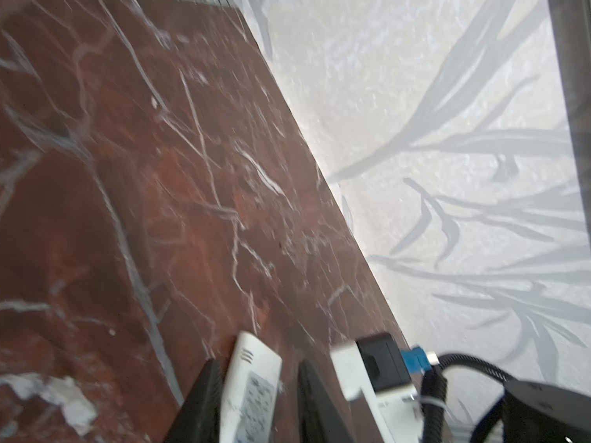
Q: Give the depth of the point at (x=299, y=318) relative to the camera.
A: ~12.8 in
Q: dist the point at (x=299, y=318) to the point at (x=56, y=78)?
A: ~12.2 in
Q: Say which is nearer to the lens: the point at (x=277, y=9) or the point at (x=56, y=78).
A: The point at (x=56, y=78)
Q: What distance is the point at (x=120, y=245) from the camera at?
A: ~6.6 in
Q: Would the point at (x=4, y=347) be more than 1.9 in from the camera in this shot? True or false?
A: True
Q: From where this photo was taken, how far away is the point at (x=120, y=43)?
A: ~8.3 in
